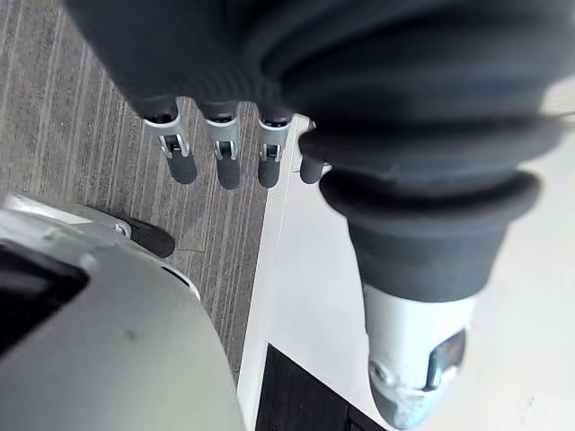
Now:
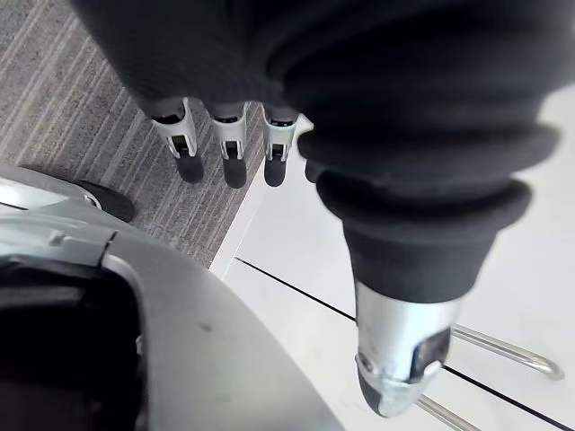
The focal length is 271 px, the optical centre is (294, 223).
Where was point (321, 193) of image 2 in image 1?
on the gripper
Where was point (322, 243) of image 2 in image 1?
hidden
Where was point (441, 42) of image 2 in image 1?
on the gripper
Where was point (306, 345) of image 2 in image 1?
hidden
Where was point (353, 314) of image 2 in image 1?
hidden
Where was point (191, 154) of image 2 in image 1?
on the gripper
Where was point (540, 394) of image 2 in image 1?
out of view
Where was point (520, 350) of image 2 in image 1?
out of view
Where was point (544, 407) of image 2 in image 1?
out of view
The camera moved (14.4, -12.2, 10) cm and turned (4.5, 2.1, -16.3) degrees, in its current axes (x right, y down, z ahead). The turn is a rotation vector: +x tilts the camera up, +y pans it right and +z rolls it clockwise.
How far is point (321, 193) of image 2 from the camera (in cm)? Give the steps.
Same point in image 1: it moves with the camera, so can't triangulate
Depth by eye ~ 6.9 cm
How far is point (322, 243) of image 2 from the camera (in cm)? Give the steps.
Same point in image 1: hidden, so can't triangulate
Depth by eye ~ 41.6 cm
